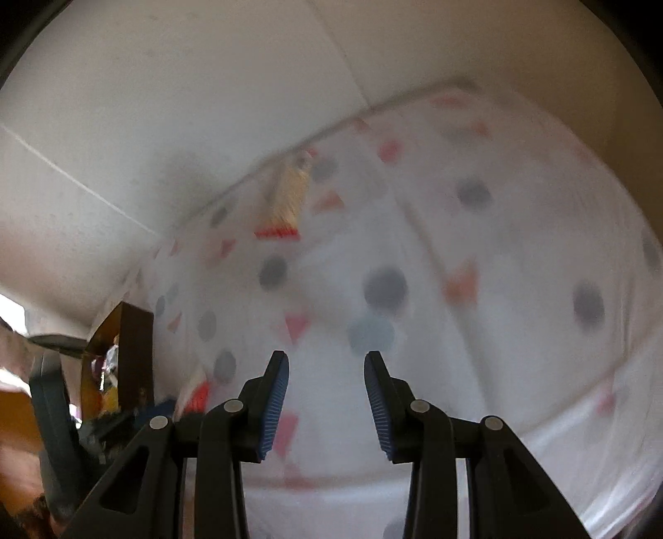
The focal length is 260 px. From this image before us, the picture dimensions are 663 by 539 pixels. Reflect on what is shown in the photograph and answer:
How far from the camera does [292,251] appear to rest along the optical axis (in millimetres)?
217

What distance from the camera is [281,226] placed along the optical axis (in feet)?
0.695

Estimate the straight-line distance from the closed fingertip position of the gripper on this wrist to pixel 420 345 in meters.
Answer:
0.057

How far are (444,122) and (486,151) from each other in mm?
61

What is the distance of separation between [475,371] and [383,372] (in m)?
0.070

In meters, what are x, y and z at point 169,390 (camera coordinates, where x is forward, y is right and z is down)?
(0.231, -0.178, 0.118)

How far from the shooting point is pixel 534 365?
0.346 ft

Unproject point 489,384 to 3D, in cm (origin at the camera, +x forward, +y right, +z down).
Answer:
(11.5, 9.3, 5.5)

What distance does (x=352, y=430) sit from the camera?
0.462 feet

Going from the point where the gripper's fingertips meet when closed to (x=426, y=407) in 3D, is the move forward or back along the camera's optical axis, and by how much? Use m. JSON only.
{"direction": "back", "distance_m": 0.056}

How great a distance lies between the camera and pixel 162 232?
0.362m

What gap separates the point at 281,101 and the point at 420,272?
0.828 ft

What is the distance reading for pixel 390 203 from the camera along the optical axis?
189mm

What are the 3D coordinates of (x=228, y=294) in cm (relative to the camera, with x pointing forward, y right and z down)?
(23.4, -9.5, 0.7)

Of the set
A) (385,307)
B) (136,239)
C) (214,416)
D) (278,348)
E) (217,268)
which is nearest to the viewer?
(214,416)

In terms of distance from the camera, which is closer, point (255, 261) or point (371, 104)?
point (255, 261)

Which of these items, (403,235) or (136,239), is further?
(136,239)

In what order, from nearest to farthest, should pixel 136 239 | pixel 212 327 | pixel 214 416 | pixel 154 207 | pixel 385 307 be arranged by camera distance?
pixel 214 416 < pixel 385 307 < pixel 212 327 < pixel 154 207 < pixel 136 239

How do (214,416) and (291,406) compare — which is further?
(291,406)

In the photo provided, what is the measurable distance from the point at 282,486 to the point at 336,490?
4.3 centimetres

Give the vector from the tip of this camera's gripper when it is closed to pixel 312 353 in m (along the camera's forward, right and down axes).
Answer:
(0.044, -0.011, 0.010)

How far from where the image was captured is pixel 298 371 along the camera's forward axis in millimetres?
172

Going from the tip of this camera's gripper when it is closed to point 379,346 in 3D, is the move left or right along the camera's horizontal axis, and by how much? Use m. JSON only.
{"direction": "right", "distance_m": 0.032}

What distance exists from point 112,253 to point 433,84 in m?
0.605

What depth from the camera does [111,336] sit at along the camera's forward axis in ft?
1.036

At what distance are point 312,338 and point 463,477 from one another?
5.53 inches

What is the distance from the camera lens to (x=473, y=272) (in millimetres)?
143
